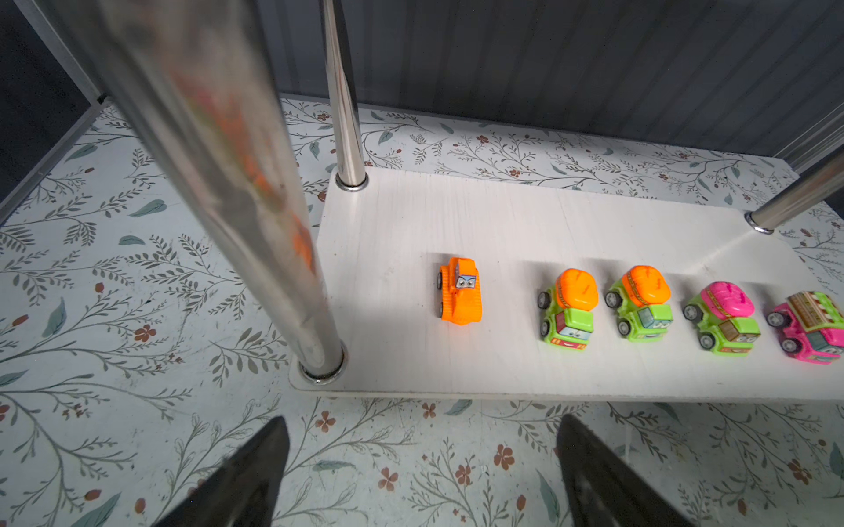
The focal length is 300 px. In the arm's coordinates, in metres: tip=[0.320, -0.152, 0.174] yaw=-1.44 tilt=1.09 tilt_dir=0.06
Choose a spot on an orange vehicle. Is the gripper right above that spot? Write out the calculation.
Orange vehicle: at (458, 280)
Going straight down, the gripper lands at: (390, 466)
Gap right in the picture ≈ 0.036 m
Gap up in the picture ≈ 0.097 m
Picture right, in the arm's axes = (cos(yaw), sin(yaw)) = (cos(-1.44), sin(-1.44)) = (0.130, -0.991)
Picture up, in the arm's axes = (-sin(yaw), cos(yaw)) = (0.991, 0.130)
Move = gap right · picture right + gap up · picture up = 0.036 · (0.130, -0.991) + 0.097 · (0.991, 0.130) = (0.101, -0.023) m
New position = tip + move = (0.320, -0.152) + (0.101, -0.023) = (0.421, -0.175) m
Distance to move = √(0.101² + (-0.023)²) = 0.104 m
Lined up (within 0.02 m)? 0.104 ≥ 0.02, so no
